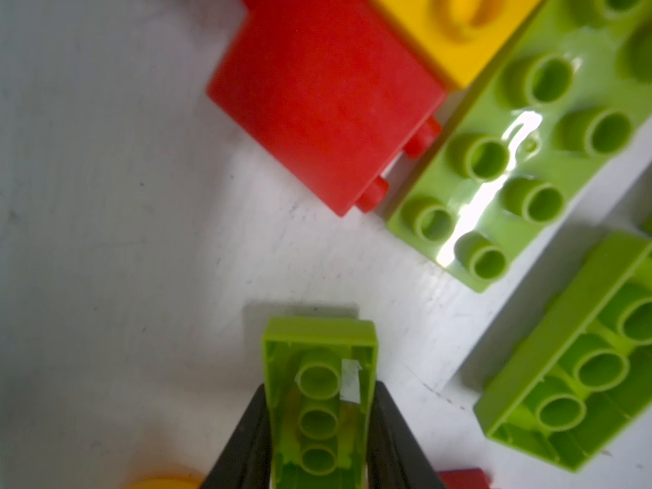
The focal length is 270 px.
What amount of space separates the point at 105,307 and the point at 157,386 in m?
0.035

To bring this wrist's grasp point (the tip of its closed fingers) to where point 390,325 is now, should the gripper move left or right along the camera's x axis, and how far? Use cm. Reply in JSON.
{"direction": "right", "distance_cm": 2.3}

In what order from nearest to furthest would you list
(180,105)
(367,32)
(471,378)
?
(367,32), (180,105), (471,378)

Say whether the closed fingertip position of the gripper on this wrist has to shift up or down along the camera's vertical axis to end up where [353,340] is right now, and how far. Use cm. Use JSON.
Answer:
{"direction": "up", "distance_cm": 2.6}

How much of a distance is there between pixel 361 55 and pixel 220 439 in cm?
13.4

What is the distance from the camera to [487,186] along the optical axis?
6.4 centimetres

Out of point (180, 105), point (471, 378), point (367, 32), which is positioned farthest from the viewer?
point (471, 378)

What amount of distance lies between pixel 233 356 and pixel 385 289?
58 mm

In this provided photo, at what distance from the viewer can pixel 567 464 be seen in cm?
8.7

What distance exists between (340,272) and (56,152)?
88 mm

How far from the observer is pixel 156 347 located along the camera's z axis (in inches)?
3.92

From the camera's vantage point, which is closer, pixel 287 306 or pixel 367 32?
pixel 367 32

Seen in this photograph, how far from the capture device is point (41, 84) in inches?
2.83

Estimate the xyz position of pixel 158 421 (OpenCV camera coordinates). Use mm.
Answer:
(-69, 68, 113)

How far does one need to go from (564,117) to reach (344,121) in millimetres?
46

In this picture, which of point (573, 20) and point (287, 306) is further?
point (287, 306)

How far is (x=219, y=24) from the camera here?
2.54 inches

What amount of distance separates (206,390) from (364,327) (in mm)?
69

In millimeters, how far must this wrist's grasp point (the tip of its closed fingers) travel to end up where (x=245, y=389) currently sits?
29

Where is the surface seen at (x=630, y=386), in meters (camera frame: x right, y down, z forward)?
(0.086, 0.037, 0.079)

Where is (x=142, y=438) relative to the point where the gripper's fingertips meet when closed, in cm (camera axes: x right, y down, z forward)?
(-7.6, 2.8, 2.3)

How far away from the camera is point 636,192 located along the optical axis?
71mm

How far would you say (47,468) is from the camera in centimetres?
13.0

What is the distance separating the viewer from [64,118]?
74 mm

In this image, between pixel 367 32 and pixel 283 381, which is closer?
pixel 367 32

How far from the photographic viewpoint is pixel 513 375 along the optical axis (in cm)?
8.2

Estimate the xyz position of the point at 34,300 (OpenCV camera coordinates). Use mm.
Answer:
(-104, 19, 97)
